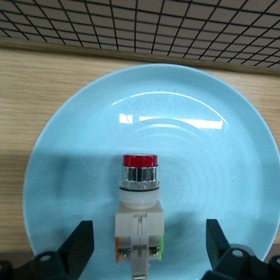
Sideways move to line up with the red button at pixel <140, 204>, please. Just about 0.6 cm to the left.
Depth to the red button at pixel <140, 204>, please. Roughly 14.9 cm.
